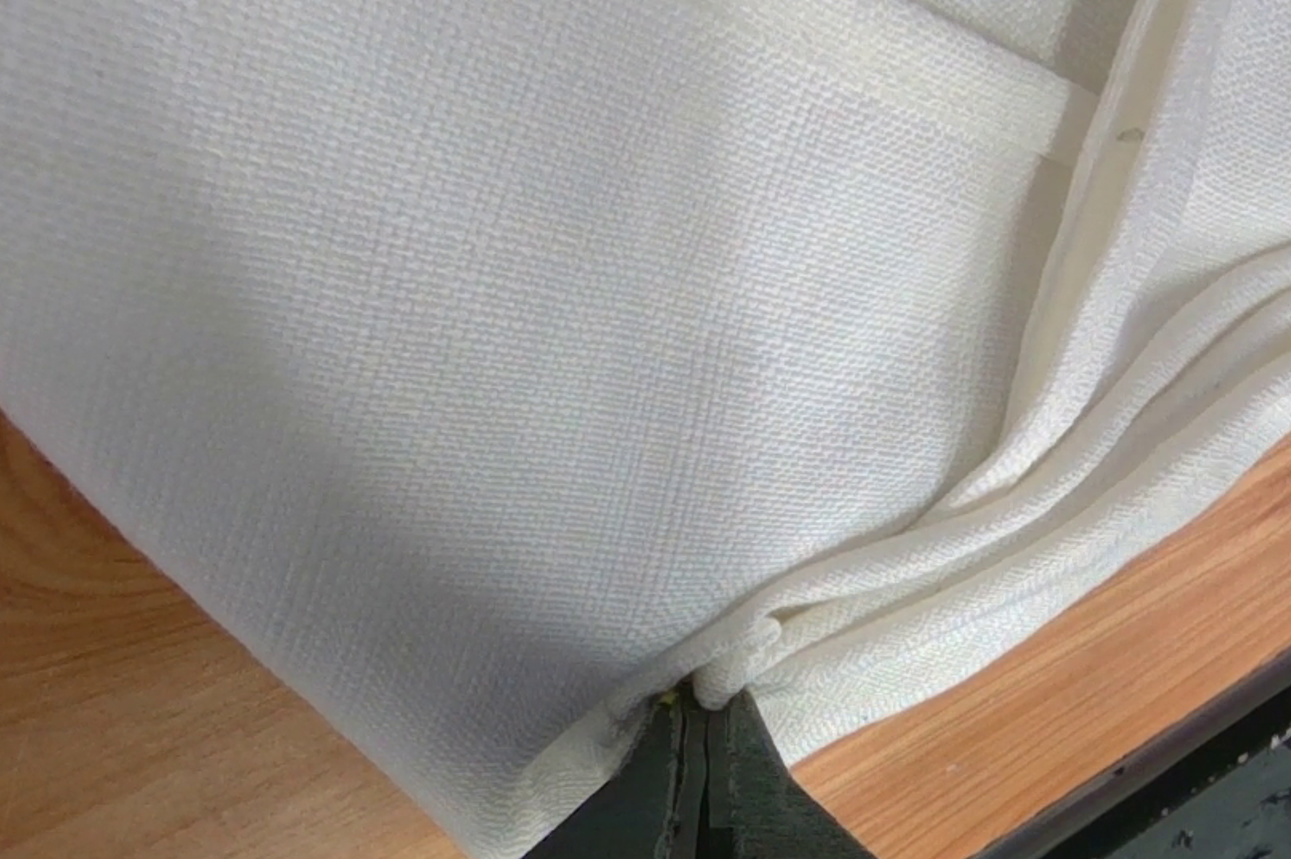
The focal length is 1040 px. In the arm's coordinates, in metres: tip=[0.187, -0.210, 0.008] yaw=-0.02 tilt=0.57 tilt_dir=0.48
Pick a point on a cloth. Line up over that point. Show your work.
Cloth: pixel (612, 344)
Spot straight below the gripper: (684, 686)
Offset right in the picture ≈ -0.010 m
Offset up in the picture ≈ 0.057 m
Picture right, in the arm's axes = (cos(yaw), sin(yaw)) = (cos(-0.02), sin(-0.02)) = (1.000, -0.020)
Picture up, in the arm's axes = (-sin(yaw), cos(yaw)) = (0.020, 1.000)
Move = offset right × picture right + offset up × picture up = -0.010 × (1.000, -0.020) + 0.057 × (0.020, 1.000) = (-0.009, 0.057) m
New position = tip + move = (0.187, -0.210) + (-0.009, 0.057) = (0.178, -0.153) m
Length of the move = √((-0.009)² + 0.057²) = 0.058 m
Already lined up (within 0.02 m)? 0.058 ≥ 0.02, so no
